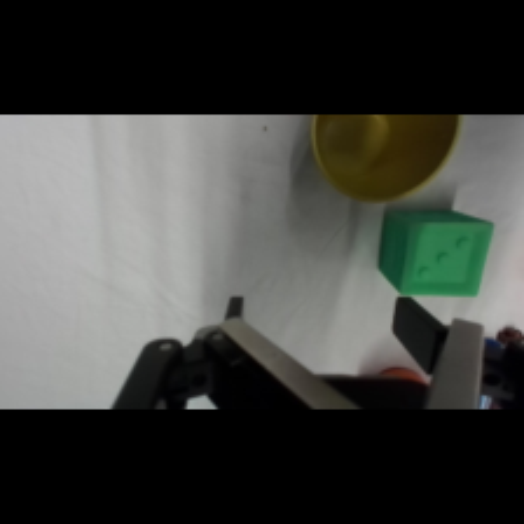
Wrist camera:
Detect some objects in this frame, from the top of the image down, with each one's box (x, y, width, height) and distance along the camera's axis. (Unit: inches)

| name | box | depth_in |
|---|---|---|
| yellow bowl | [311, 115, 150, 86] | 9.1 |
| green cube | [379, 211, 115, 86] | 8.0 |

